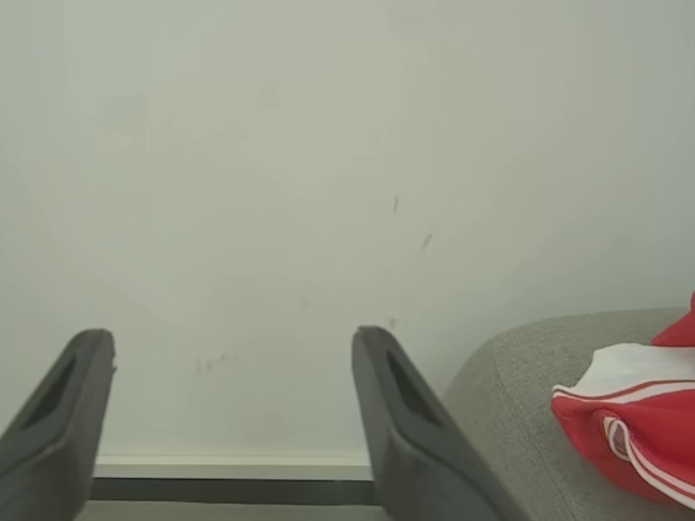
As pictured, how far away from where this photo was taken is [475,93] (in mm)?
550

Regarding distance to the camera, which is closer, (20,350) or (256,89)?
(256,89)

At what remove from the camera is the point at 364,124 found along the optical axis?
0.555 m

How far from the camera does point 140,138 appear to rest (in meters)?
0.550

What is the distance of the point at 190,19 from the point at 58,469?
0.505m

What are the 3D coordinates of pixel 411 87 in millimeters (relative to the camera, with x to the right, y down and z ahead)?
(53, -148, 546)

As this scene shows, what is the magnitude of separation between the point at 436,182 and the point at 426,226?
42mm

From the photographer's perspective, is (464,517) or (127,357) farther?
(127,357)

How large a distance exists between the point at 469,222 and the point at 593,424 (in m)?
0.302

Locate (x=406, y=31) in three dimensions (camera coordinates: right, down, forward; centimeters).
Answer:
(4.7, -18.9, 53.0)

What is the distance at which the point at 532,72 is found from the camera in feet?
1.792

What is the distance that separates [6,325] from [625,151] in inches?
25.07

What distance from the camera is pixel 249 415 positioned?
66.5cm

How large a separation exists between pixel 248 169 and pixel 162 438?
0.339m

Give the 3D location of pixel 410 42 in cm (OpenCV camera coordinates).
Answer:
(5.1, -18.1, 53.4)

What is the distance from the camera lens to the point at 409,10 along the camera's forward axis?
525 millimetres

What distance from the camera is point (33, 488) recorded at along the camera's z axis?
0.072m

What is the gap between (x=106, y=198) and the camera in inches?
22.34

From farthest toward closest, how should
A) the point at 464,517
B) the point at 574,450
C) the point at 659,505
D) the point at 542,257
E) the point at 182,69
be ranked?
the point at 542,257 > the point at 182,69 > the point at 574,450 > the point at 659,505 > the point at 464,517

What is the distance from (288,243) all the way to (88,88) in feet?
0.762

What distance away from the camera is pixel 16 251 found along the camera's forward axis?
0.582 metres

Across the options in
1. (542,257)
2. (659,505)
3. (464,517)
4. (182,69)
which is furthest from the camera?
(542,257)

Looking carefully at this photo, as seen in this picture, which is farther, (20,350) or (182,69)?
(20,350)
